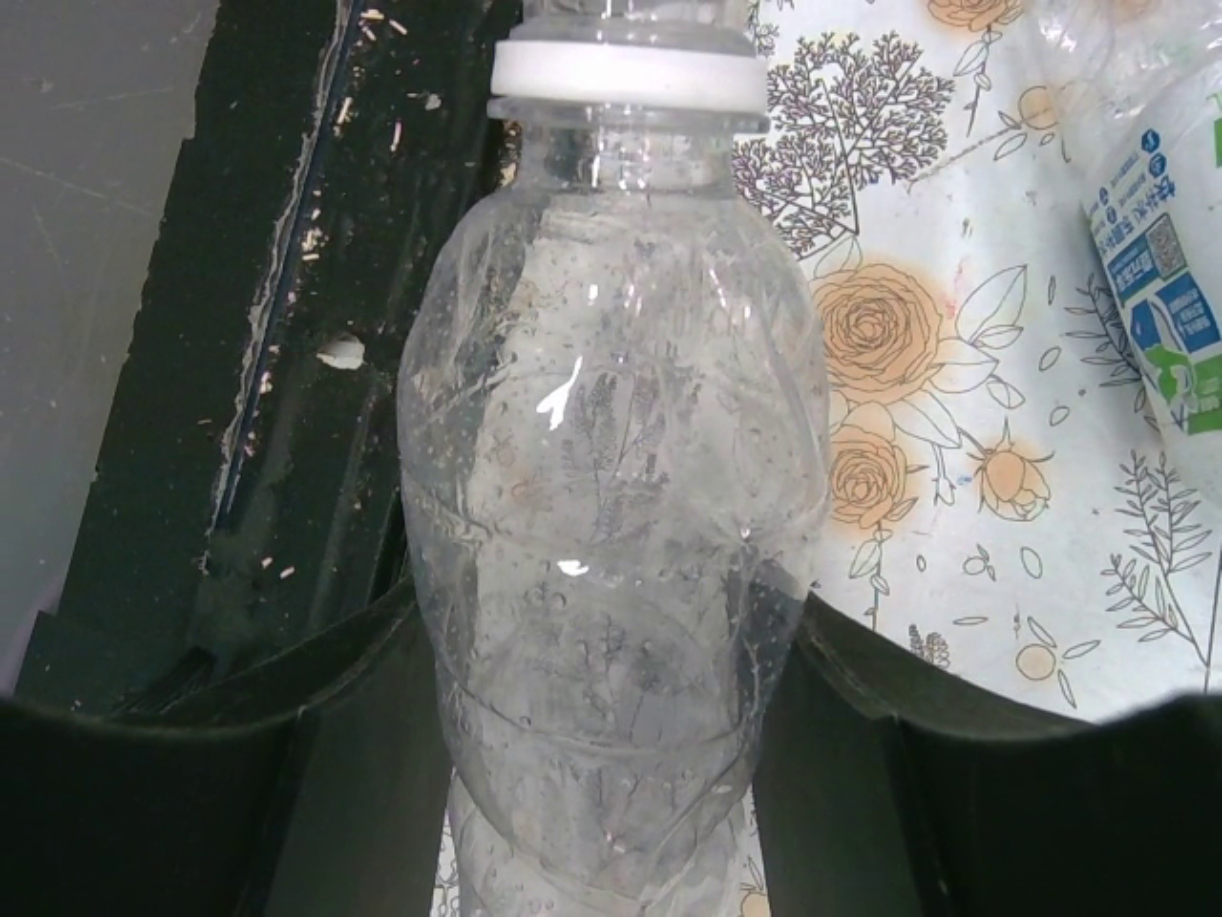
[request] In the real world, how long is the white cap? Report lengths in inches. Roughly is fine. Spell it out.
[reply] one inch
